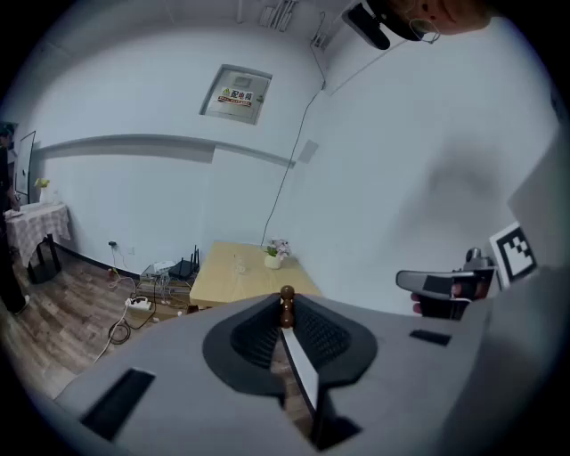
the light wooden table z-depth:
62.4 centimetres
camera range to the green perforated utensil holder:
not in view
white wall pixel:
[402, 160]
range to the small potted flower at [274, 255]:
76.2 centimetres
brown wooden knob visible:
yes
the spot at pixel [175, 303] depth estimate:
85.1 centimetres
